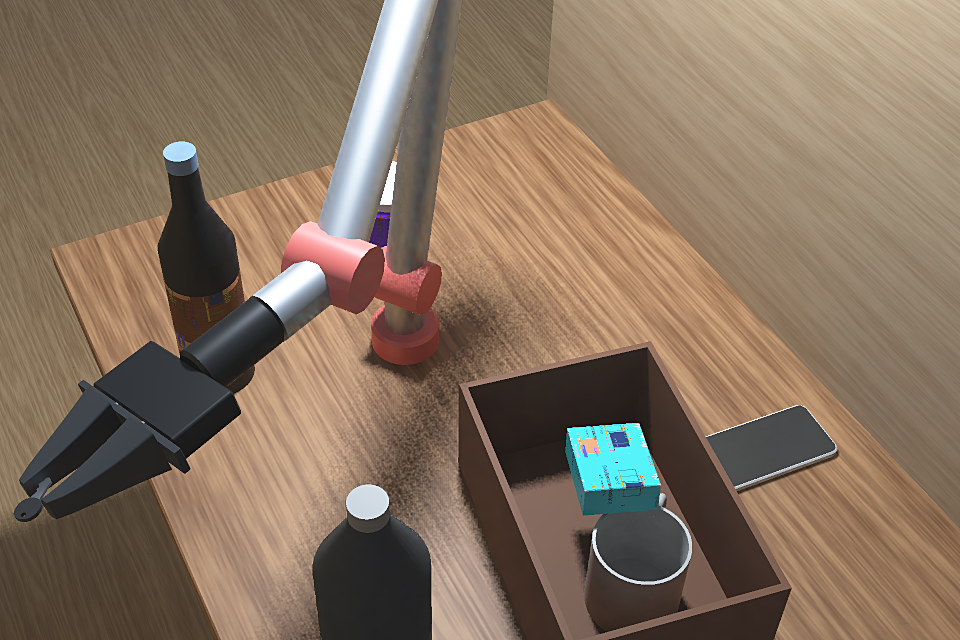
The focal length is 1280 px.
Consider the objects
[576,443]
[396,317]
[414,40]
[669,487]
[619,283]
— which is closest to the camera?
[414,40]

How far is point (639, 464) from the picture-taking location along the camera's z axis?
3.800ft

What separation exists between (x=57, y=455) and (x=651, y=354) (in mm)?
593

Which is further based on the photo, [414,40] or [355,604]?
[414,40]

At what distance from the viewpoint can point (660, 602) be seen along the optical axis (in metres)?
1.128

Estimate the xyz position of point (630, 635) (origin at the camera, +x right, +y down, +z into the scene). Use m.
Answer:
(0.123, 0.258, 1.041)

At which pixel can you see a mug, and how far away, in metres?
(637, 558), 1.222 metres

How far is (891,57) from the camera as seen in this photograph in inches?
44.77

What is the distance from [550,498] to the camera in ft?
4.190

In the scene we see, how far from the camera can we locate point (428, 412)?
1357 mm

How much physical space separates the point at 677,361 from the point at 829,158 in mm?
288

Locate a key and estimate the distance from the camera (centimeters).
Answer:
(32, 503), 88.2 centimeters

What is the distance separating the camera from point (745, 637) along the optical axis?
3.642 ft

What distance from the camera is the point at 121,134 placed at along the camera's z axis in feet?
8.811

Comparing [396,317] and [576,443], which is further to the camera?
[396,317]

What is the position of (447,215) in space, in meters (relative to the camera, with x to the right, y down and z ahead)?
(-0.040, -0.130, 1.584)

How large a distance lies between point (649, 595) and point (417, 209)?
1.471ft

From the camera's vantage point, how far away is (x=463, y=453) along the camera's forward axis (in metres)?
1.275
